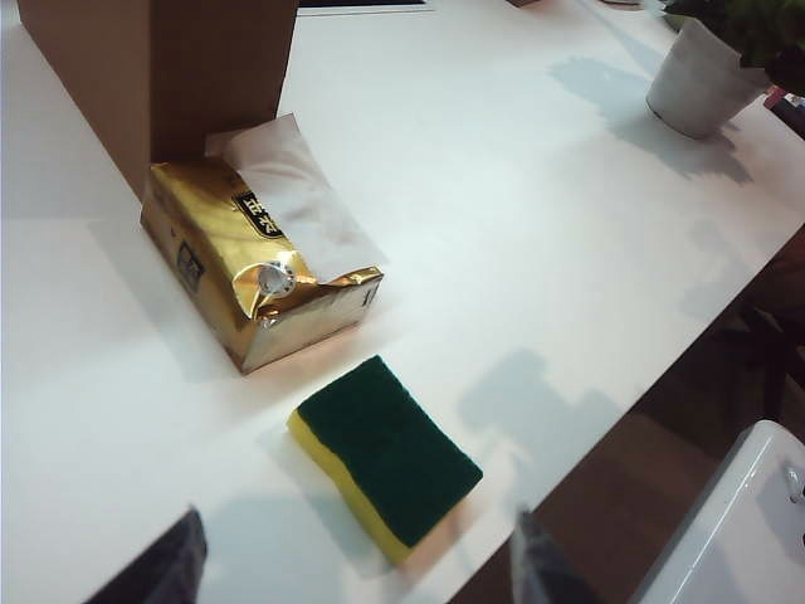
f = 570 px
Vertical direction in the photo, the tissue pack at (247, 279) to the potted plant at (738, 47): up.
Judged by distance to the camera, the potted plant at (738, 47) versus the brown cardboard box at (160, 74) is farther.
The direction the potted plant at (738, 47) must move sideways to be horizontally centred in the image is left.
Vertical direction in the photo, the brown cardboard box at (160, 74) to the sponge at (400, 475): down.
If the sponge at (400, 475) were picked up and set down at the brown cardboard box at (160, 74), it would have traveled across the image to the left.
from the camera's view, the tissue pack at (247, 279) is, relative to the sponge at (400, 475), on the left.
depth from camera, the potted plant at (738, 47) vs the sponge at (400, 475): farther
